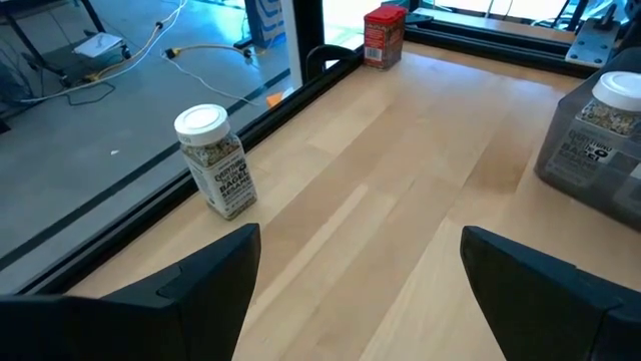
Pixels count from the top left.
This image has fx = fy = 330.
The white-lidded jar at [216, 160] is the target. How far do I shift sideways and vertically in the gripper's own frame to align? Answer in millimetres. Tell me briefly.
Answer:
You'd move 105 millimetres to the left and 23 millimetres down.
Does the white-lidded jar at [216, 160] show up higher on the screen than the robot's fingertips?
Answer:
Yes.
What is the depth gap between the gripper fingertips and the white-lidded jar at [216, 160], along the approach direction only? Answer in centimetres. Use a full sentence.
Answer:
The approach-axis offset between the TCP and the white-lidded jar at [216, 160] is 17.8 centimetres.
